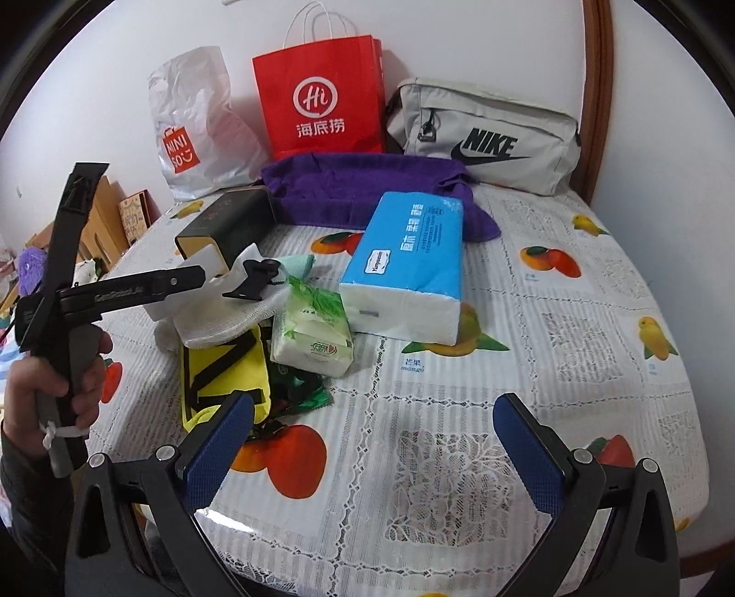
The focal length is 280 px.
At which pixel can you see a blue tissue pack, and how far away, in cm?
(409, 257), 20.7 cm

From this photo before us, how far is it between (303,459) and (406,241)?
179 millimetres

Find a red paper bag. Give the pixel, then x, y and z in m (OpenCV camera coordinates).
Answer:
[317, 97], at (-0.103, -0.394, 0.399)

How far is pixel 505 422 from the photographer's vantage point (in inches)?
3.71

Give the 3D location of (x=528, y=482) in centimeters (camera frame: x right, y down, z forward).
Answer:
(5.1, 5.6, 7.0)

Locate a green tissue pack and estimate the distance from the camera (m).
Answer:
(312, 331), 0.185 m

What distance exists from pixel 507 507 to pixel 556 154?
52.1cm

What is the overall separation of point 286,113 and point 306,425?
1.761 feet

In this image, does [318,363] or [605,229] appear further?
[605,229]

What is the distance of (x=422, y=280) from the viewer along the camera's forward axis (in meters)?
0.192

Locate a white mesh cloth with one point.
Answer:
[229, 317]

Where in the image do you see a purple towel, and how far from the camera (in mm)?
(358,184), 437 mm

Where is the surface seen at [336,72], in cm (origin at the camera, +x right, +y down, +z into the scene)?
(-6.5, -42.4, 36.3)

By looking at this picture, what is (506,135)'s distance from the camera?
0.369 metres

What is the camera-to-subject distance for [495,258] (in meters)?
0.293

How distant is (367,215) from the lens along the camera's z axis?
32.9 centimetres

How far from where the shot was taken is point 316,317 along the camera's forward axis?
7.86 inches

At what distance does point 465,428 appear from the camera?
6.84 inches

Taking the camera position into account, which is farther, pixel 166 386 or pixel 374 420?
pixel 166 386

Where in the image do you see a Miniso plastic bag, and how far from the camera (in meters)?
[193, 133], 0.366 meters

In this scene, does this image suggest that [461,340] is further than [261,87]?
No

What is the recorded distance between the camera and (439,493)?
0.145 m

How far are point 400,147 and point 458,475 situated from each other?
558 mm
